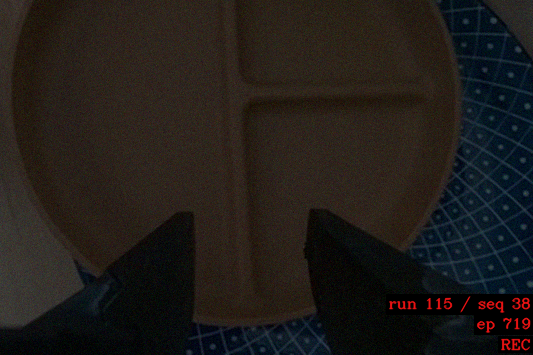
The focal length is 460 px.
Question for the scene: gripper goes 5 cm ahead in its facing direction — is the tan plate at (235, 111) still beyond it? Yes
